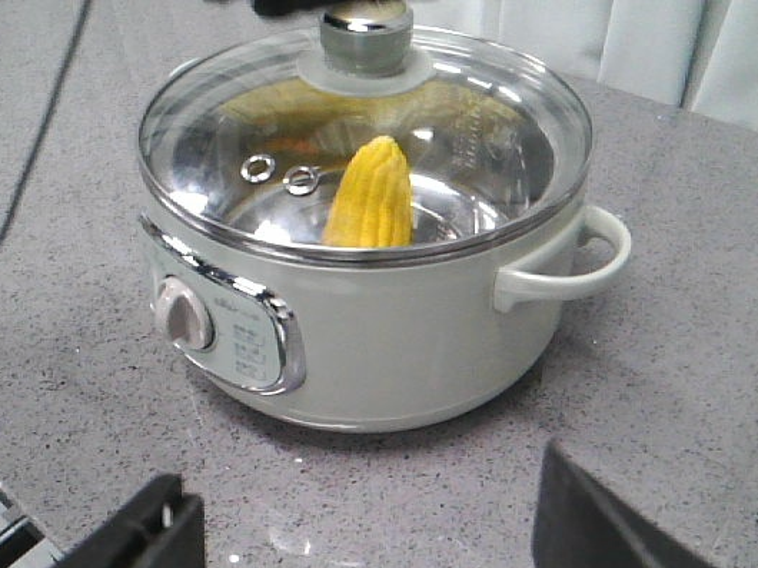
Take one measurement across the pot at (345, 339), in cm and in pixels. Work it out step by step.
Actual span ≈ 23.0 cm
Edge pixels: (152, 294), (590, 144)
Apparent span = sqrt((590 - 152)^2 + (294 - 144)^2) = 463 px
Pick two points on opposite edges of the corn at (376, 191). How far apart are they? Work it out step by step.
Actual span ≈ 4.3 cm
Edge pixels: (338, 191), (411, 191)
Apparent span = 411 - 338 = 73 px
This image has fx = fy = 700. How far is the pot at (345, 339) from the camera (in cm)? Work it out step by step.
Distance = focal length * actual span / apparent span = 700 * 23.0 / 463 = 34.8 cm
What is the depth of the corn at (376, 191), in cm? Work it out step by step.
Distance = focal length * actual span / apparent span = 700 * 4.3 / 73 = 41.2 cm
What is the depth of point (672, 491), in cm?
37.3
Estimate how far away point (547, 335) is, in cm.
38.4
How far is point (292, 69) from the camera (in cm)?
44.7
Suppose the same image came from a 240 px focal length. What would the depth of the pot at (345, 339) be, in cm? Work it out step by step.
Distance = focal length * actual span / apparent span = 240 * 23.0 / 463 = 11.9 cm
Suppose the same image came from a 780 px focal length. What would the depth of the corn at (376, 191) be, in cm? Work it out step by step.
Distance = focal length * actual span / apparent span = 780 * 4.3 / 73 = 45.9 cm
